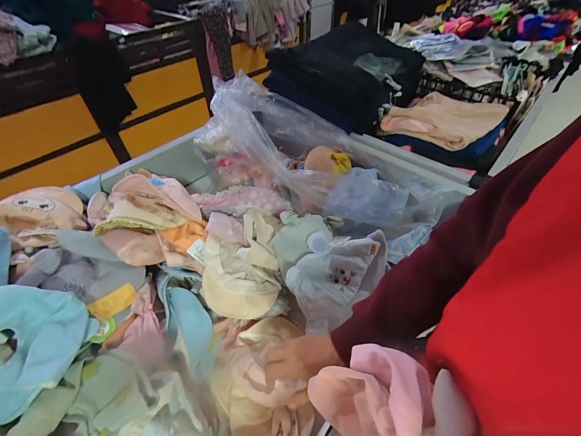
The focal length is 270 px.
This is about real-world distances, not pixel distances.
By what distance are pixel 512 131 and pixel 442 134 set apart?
361mm

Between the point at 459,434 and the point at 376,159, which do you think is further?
the point at 376,159

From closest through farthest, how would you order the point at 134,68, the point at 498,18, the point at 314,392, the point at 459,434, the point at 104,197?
the point at 459,434 < the point at 314,392 < the point at 104,197 < the point at 498,18 < the point at 134,68

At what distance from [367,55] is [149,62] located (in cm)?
176.6

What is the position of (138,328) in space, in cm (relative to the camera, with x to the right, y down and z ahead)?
(-25.7, 18.8, 46.1)

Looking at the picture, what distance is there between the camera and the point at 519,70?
1077 millimetres

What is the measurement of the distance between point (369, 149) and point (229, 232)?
461 millimetres

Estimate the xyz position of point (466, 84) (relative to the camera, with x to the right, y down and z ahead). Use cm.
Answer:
(62.5, -47.2, 96.3)

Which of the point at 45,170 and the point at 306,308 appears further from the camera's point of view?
the point at 45,170

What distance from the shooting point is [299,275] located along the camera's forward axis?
541 millimetres

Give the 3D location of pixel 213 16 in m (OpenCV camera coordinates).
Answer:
(-0.609, -1.586, 2.139)

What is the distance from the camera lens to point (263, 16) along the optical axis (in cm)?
216.1

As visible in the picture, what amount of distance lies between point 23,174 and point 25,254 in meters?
1.75

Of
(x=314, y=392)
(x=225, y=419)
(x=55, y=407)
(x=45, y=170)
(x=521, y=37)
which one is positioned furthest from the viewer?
(x=45, y=170)

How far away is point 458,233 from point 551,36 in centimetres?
177.3

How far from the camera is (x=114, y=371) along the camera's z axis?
38.7 cm

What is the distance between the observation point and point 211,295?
50.5cm

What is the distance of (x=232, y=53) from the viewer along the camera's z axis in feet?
7.48

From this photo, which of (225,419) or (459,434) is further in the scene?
(225,419)

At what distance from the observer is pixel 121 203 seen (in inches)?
20.76

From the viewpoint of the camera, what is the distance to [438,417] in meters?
0.21

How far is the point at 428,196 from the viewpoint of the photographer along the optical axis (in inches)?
23.86

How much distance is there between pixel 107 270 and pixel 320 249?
0.39 meters
